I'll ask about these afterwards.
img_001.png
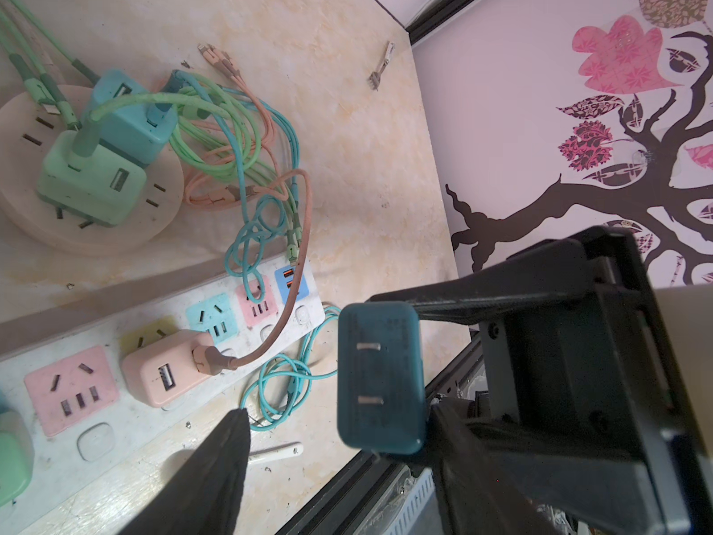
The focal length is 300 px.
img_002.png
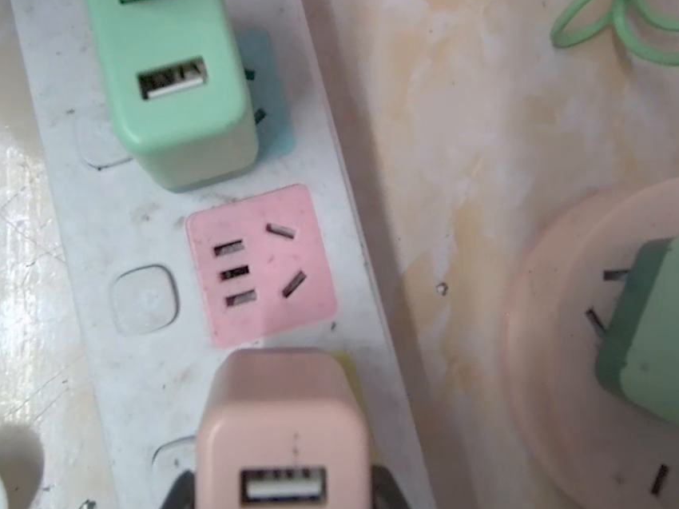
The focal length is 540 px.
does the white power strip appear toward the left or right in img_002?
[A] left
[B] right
A
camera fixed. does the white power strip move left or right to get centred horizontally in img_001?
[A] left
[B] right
B
